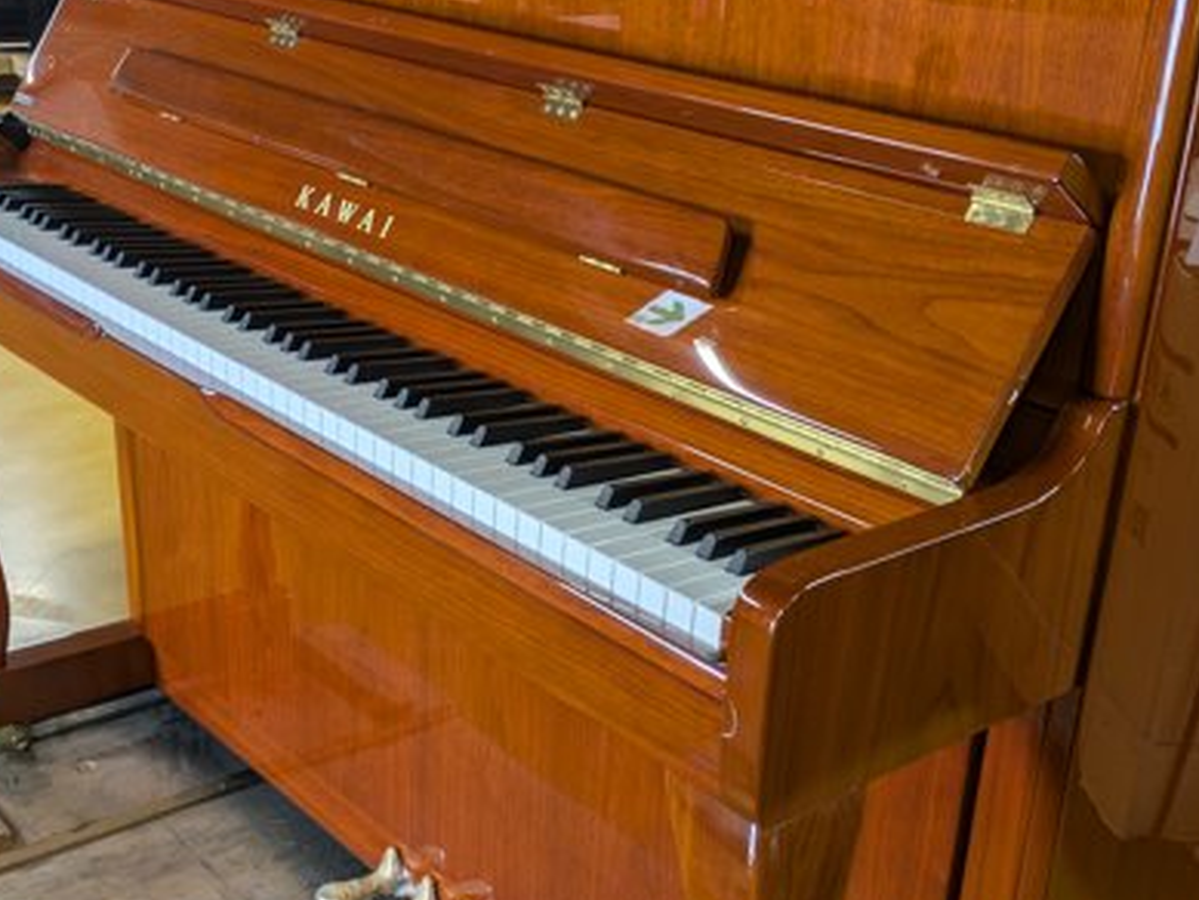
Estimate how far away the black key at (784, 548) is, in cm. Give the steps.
Edges: (724, 568), (820, 527)
Actual size ~ 6.2 cm
Size in pixels = sqrt((820 - 724)**2 + (568 - 527)**2) = 104 px
Focal length ~ 1600 px
Depth = focal length * actual size / size in pixels = 1600 * 6.2 / 104 = 95.4 cm
